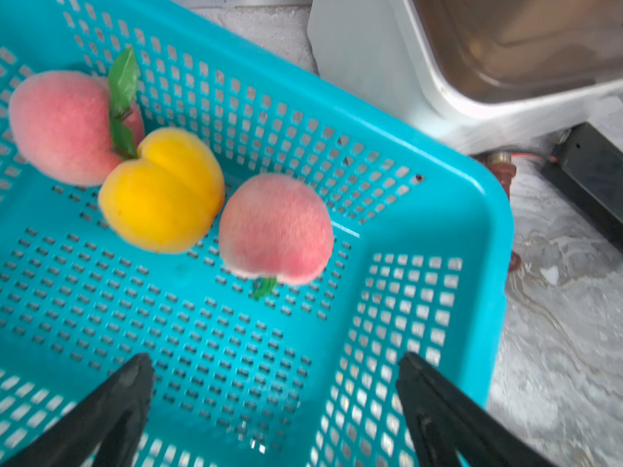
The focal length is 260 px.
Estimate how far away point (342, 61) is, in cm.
20.9
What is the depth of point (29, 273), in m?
0.202
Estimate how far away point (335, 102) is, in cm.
14.6
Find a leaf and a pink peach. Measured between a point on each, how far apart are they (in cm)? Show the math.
Leaf: at (124, 72), depth ≈ 17.3 cm
Pink peach: at (274, 226), depth ≈ 15.7 cm
Difference across the image ≈ 13.8 cm
Depth difference = 17.3 - 15.7 = 1.6 cm
Distance = √(difference across the image² + depth difference²) = √(13.8² + 1.6²) = 13.9 cm
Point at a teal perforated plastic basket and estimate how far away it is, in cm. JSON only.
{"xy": [38, 300], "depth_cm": 19.9}
